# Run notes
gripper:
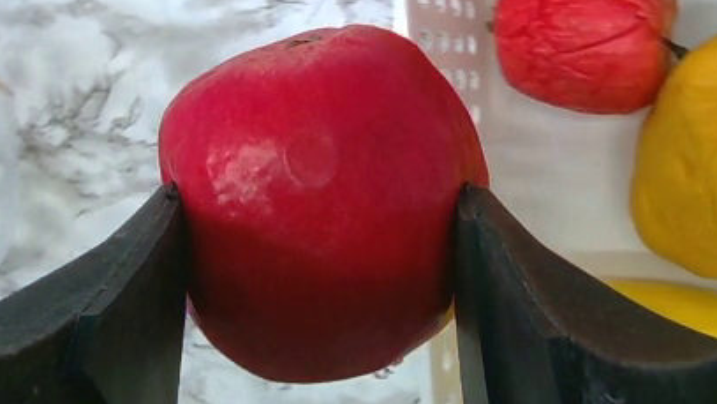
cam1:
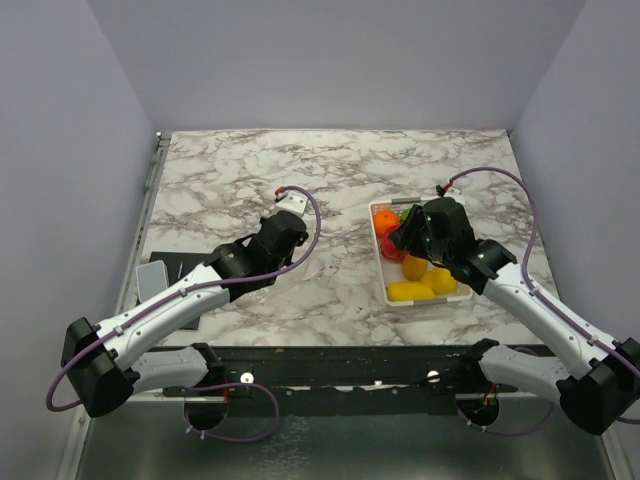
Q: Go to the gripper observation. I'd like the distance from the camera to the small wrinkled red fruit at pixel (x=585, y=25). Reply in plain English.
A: The estimated depth of the small wrinkled red fruit at pixel (x=585, y=25) from the camera is 9.2 inches.
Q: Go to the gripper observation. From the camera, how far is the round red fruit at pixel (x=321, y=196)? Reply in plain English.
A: From the lens, the round red fruit at pixel (x=321, y=196) is about 4.8 inches away.
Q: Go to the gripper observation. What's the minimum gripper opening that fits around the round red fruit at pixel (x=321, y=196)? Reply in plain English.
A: The width across the round red fruit at pixel (x=321, y=196) works out to 2.4 inches.
